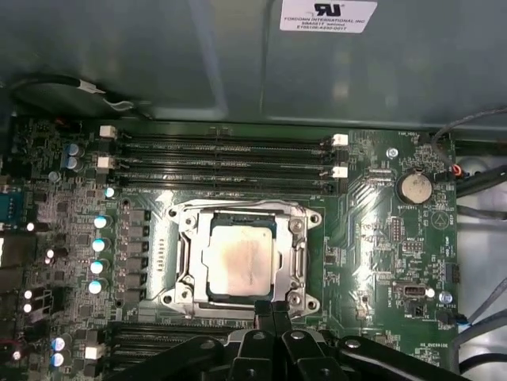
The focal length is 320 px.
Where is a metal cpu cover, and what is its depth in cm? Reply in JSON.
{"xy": [234, 263], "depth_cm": 19.8}
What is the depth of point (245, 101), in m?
0.18
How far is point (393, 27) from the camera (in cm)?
10.9
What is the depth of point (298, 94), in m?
0.17
